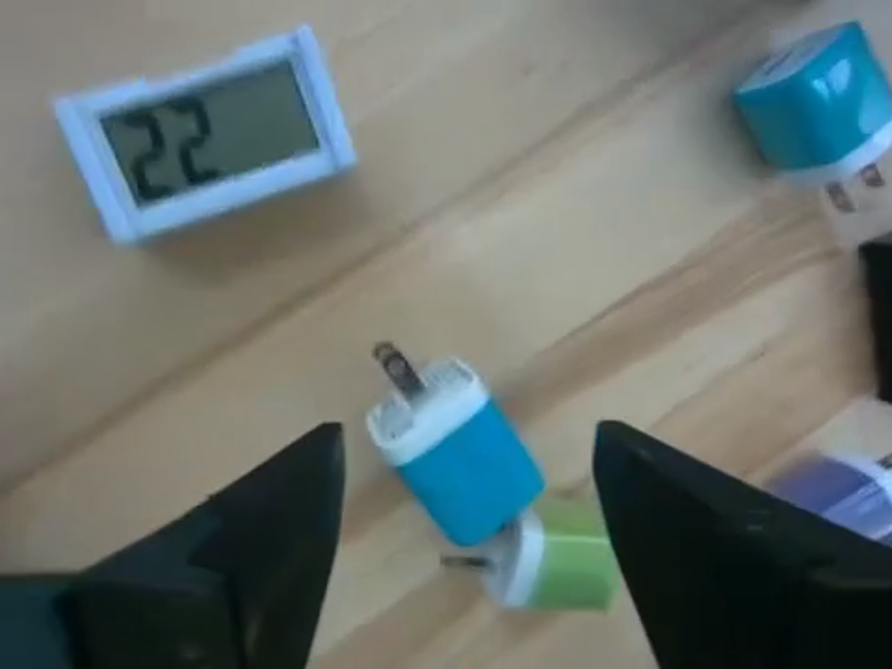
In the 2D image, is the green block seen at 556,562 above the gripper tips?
no
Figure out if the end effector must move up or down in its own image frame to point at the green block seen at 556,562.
down
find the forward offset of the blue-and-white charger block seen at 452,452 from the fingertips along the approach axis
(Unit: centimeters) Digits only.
4.3
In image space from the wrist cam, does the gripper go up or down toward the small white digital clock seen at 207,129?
up
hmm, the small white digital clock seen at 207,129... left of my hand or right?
left
